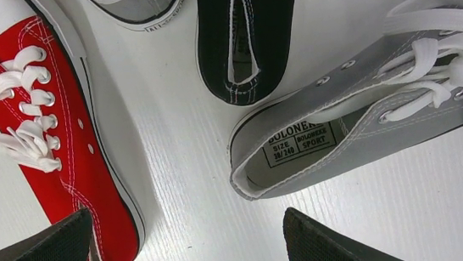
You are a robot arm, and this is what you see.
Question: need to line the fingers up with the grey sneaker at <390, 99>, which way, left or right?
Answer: right

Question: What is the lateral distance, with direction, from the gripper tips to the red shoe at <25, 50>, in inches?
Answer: 4.4 left

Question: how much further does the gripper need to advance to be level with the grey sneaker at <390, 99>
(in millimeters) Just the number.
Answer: 58

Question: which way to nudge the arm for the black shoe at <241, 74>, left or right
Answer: right

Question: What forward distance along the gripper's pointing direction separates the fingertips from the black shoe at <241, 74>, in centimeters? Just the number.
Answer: 9.0

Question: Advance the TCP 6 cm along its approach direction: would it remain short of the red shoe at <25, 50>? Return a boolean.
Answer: true

